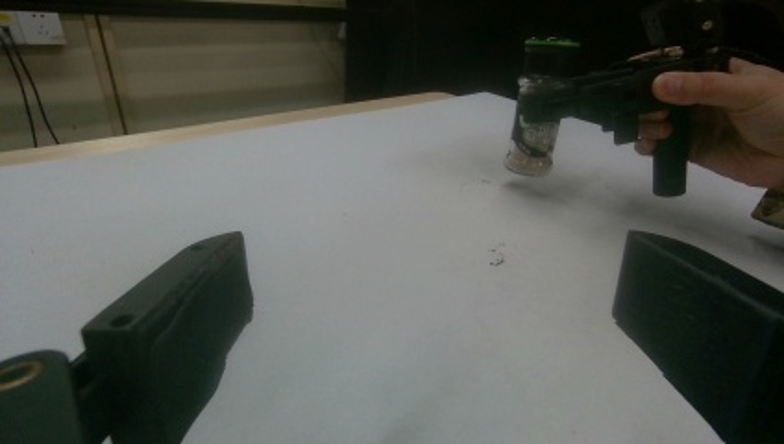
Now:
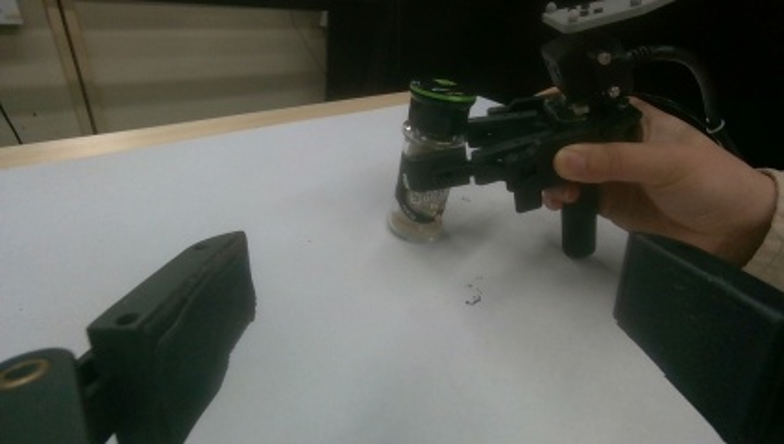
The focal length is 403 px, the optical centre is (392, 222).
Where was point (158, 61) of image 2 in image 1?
[186, 75]
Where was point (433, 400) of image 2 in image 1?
[461, 336]
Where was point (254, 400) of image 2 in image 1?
[303, 332]
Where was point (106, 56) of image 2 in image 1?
[139, 71]
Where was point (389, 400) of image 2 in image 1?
[421, 335]
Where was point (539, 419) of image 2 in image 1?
[558, 352]
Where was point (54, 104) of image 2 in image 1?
[92, 117]
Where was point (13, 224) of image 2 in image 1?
[85, 199]
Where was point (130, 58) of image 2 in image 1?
[160, 72]
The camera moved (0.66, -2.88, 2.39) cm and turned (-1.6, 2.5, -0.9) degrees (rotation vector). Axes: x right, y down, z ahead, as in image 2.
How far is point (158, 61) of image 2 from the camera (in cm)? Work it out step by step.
Same point in image 1: (186, 75)
Lens distortion: small
With the camera's turn undone = (186, 75) rotated by (1.6, -2.5, 0.9) degrees = (163, 55)
Disparity in y = 55 - 61 = -6 px, too small to triangulate
Depth ~ 133.9 cm
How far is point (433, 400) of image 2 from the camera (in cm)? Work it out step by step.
Same point in image 1: (461, 336)
Lens distortion: small
With the camera's turn undone = (461, 336) rotated by (1.6, -2.5, 0.9) degrees = (441, 324)
Disparity in y = 324 - 400 = -76 px
Pixels from centre = 324 - 222 = 102 px
Depth = (focal length * move down - pixels from centre * move ahead) / disparity = (403 * (-2.88) - 102 * 2.39) / (-76) = (-1160.64 - 243.78) / (-76) = -1404.42 / (-76) = 18.5 cm
